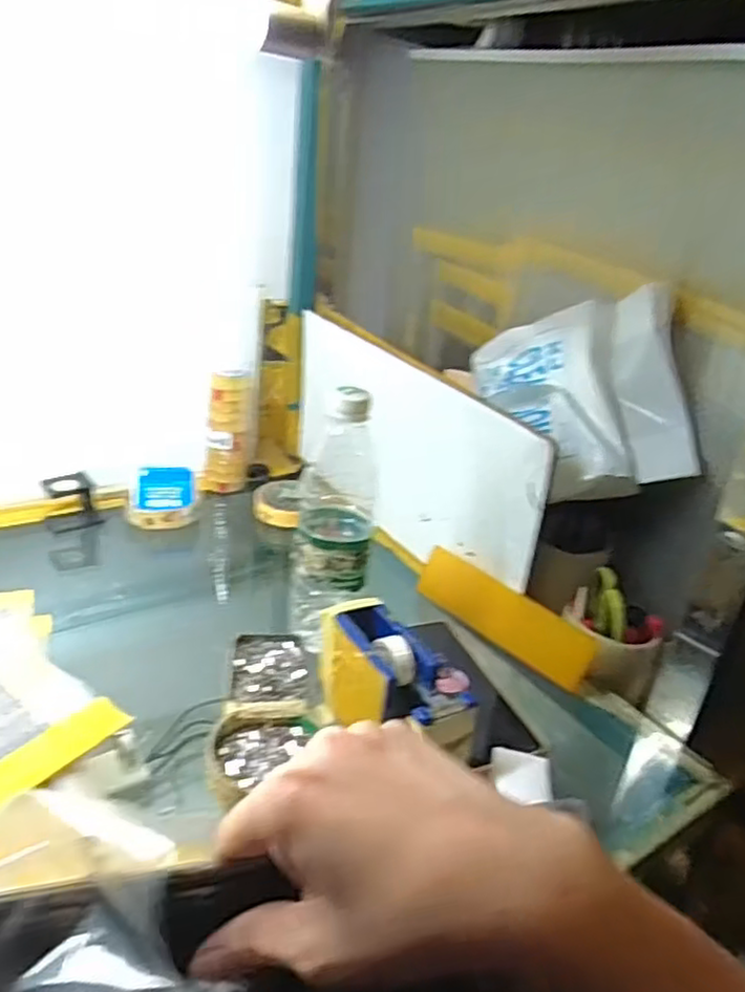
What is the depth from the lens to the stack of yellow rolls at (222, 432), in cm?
86.9
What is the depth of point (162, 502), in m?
0.764
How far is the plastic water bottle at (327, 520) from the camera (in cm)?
58.4
